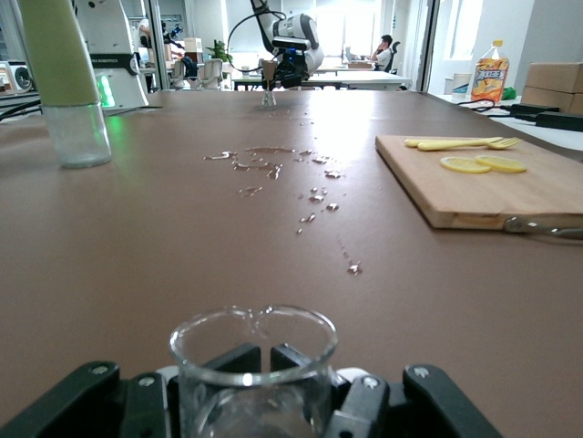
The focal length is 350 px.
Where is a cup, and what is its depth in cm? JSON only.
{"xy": [282, 378], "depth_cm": 10.8}
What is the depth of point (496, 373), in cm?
17.2
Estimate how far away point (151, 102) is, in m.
1.19
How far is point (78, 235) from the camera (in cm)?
30.6
